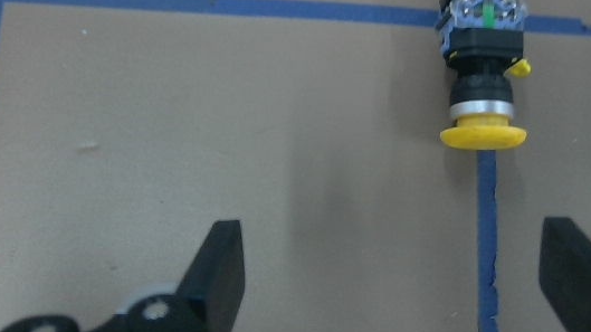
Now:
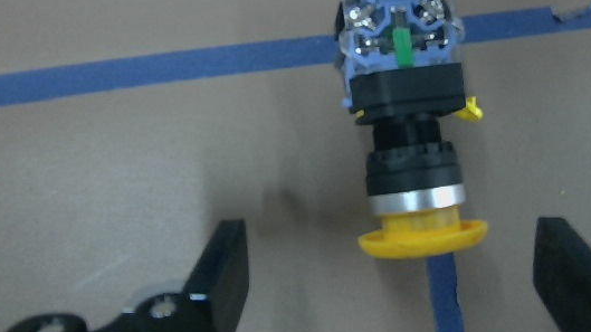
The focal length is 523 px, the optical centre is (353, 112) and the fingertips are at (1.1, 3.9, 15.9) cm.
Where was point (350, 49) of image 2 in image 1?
[455, 11]
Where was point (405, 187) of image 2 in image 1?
[479, 97]
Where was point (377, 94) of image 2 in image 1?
[468, 40]
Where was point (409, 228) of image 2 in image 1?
[478, 123]
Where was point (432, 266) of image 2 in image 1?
[481, 170]
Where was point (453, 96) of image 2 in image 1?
[515, 50]
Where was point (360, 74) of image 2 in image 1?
[459, 28]
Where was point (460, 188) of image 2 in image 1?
[512, 107]
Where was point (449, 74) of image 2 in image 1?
[514, 36]
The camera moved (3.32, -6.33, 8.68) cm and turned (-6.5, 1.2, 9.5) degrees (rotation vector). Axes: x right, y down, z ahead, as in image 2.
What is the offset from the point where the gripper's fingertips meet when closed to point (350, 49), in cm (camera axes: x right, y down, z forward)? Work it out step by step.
Same point in image 1: (455, 11)
Lens distortion: small
Without the rotation = (455, 11) rotated by (6.5, -1.2, -9.5) degrees = (423, -67)
Parallax in y = -67 − 49 = -116 px
Pixels from centre = -67 − 112 = -179 px
Depth = (focal length × move down − pixels from centre × move ahead) ÷ parallax = (523 × (-6.33) − (-179) × 8.68) ÷ (-116) = (-3310.59 − (-1553.72)) ÷ (-116) = -1756.87 ÷ (-116) = 15.1 cm
Right of the camera = (x − centre x) × depth ÷ focal length = (350 − 353) × 15.1 ÷ 523 = -0.1 cm
Down from the camera = (y − centre y) × depth ÷ focal length = (49 − 112) × 15.1 ÷ 523 = -1.8 cm
Offset = (right, down, depth) − fingertips = (-0.1, -1.8, 15.1) − (1.1, 3.9, 15.9) = (-1.2, -5.7, -0.8) cm
If I closed now, would that point be between the fingertips? no
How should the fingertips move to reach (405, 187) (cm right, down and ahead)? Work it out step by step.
Same point in image 1: (479, 97)
Lens distortion: small
Without the rotation = (479, 97) rotated by (6.5, -1.2, -9.5) degrees = (460, 18)
Parallax in y = 18 − 187 = -169 px
Pixels from centre = 18 − 112 = -94 px
Depth = (focal length × move down − pixels from centre × move ahead) ÷ parallax = (523 × (-6.33) − (-94) × 8.68) ÷ (-169) = (-3310.59 − (-815.92)) ÷ (-169) = -2494.67 ÷ (-169) = 14.8 cm
Right of the camera = (x − centre x) × depth ÷ focal length = (405 − 353) × 14.8 ÷ 523 = 1.5 cm
Down from the camera = (y − centre y) × depth ÷ focal length = (187 − 112) × 14.8 ÷ 523 = 2.1 cm
Offset = (right, down, depth) − fingertips = (1.5, 2.1, 14.8) − (1.1, 3.9, 15.9) = (0.4, -1.8, -1.1) cm
If I closed now, would that point be between the fingertips? no
